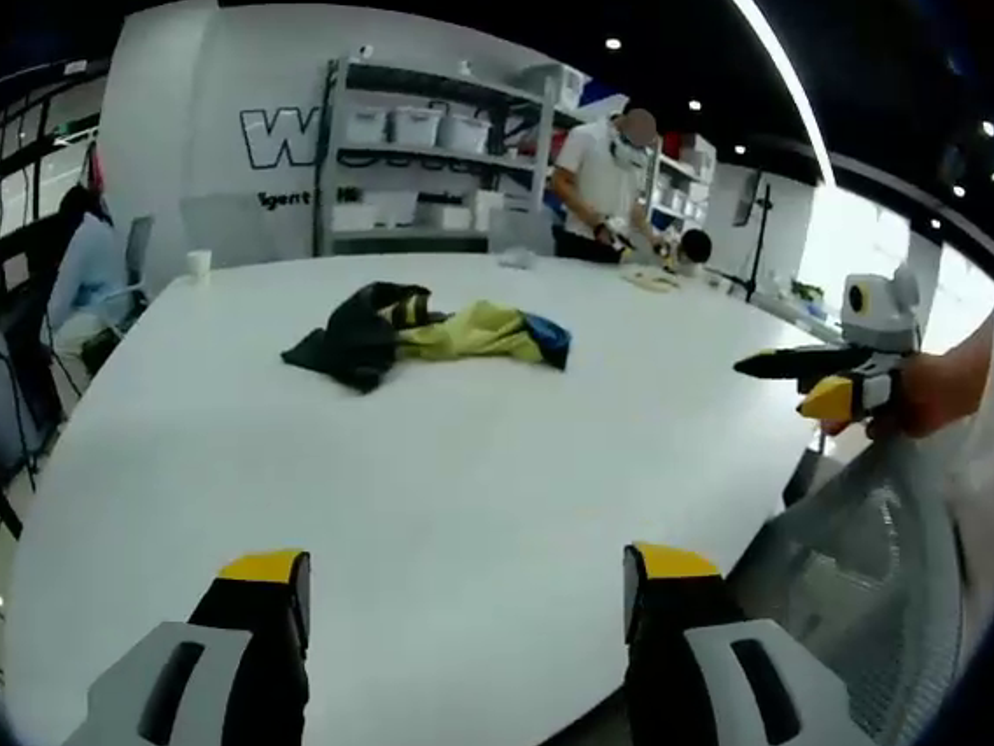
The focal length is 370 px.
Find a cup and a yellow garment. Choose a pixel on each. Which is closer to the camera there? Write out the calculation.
Cup: pixel (202, 256), depth ≈ 71.4 cm
Yellow garment: pixel (485, 330), depth ≈ 52.5 cm
Compare the depths: 52.5 < 71.4
Closer: yellow garment
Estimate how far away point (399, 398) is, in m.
0.398
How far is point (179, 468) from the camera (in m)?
0.249
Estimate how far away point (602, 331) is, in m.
0.681
